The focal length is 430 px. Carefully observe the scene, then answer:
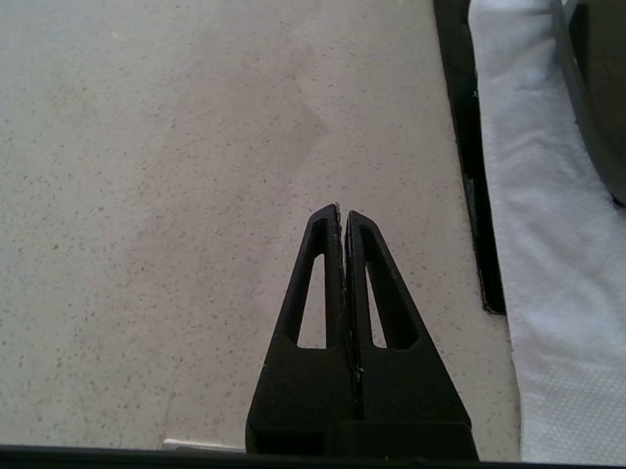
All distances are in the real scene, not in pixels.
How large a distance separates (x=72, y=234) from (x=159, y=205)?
6.5cm

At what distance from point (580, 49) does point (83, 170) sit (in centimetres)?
40.8

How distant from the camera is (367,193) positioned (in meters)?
0.344

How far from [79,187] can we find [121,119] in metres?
0.076

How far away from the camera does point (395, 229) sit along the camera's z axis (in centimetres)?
32.9

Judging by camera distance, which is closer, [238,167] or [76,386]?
[76,386]

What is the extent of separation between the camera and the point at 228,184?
33.6 cm

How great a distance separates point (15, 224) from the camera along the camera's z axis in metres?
0.304

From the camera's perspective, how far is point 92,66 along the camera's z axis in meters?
0.395

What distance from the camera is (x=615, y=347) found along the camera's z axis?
300 mm

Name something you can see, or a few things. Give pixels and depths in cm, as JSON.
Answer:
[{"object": "white cloth", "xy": [563, 273], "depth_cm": 32.4}]

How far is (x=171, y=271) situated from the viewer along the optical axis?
11.60 inches

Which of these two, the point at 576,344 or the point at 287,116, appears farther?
the point at 287,116

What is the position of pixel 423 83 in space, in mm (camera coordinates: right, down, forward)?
(108, -149, 423)

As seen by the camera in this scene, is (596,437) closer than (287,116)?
Yes

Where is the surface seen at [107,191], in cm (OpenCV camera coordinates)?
(-15.9, -3.3, 32.3)

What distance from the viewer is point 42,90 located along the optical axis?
37.4cm

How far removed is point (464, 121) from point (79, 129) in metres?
0.344
